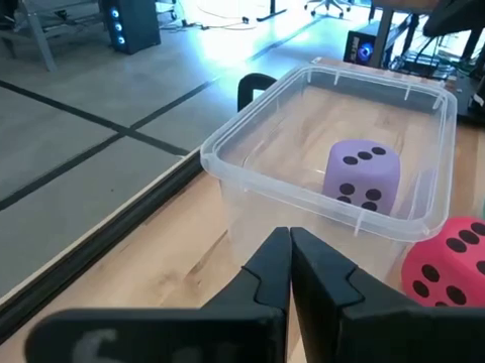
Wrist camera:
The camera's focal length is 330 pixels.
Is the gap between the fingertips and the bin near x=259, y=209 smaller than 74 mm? no
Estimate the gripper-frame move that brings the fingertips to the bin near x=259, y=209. left: 13 mm, down: 53 mm, forward: 145 mm
